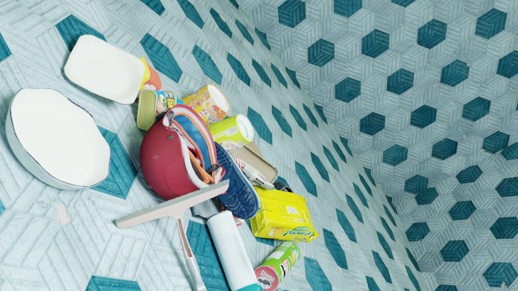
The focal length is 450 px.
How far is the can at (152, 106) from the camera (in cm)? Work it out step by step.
Edges: (137, 102), (181, 102)
Actual span ≈ 10.7 cm
Span in the image = 181 - 137 = 44 px
Distance = focal length · actual span / span in the image = 450 · 10.7 / 44 = 109.4 cm
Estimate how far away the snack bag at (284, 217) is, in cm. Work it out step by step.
Edges: (248, 220), (311, 220)
Actual span ≈ 18.7 cm
Span in the image = 311 - 248 = 63 px
Distance = focal length · actual span / span in the image = 450 · 18.7 / 63 = 133.6 cm
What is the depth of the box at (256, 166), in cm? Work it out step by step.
Edges: (240, 147), (273, 187)
Actual span ≈ 14.8 cm
Span in the image = √((273 - 240)² + (187 - 147)²) = 52 px
Distance = focal length · actual span / span in the image = 450 · 14.8 / 52 = 128.1 cm
